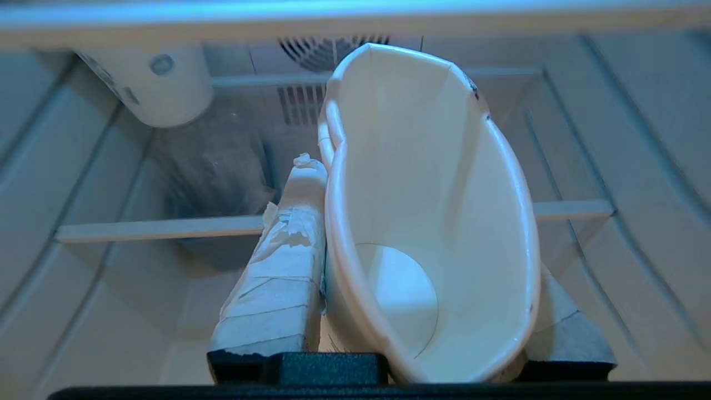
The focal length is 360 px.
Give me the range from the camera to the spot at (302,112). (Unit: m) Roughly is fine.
It's about 0.28 meters away.
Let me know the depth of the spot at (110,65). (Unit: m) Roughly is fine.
About 0.19 meters from the camera.
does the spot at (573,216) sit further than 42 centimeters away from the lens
No
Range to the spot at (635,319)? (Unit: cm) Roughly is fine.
The camera is 17 centimeters from the spot at (635,319).
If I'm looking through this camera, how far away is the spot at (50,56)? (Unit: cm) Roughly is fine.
The spot at (50,56) sits about 20 centimeters away.
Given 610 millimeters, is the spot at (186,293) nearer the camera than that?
Yes
